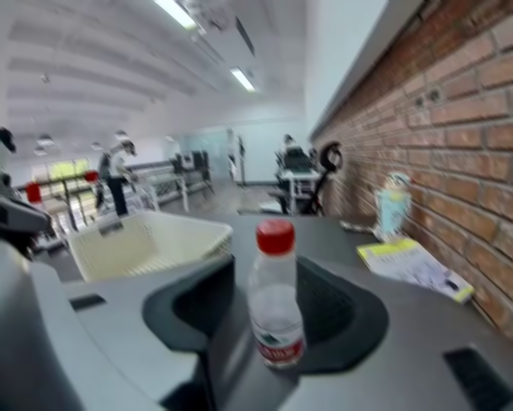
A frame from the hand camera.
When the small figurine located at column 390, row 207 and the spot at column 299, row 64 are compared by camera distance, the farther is the spot at column 299, row 64.
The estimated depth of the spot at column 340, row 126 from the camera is 1.18 meters.
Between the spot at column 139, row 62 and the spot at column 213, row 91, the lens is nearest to the spot at column 139, row 62.
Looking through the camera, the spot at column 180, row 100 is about 4.85 meters away.
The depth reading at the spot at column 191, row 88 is 4.42 meters.
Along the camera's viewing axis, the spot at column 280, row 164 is 4.57 meters out.
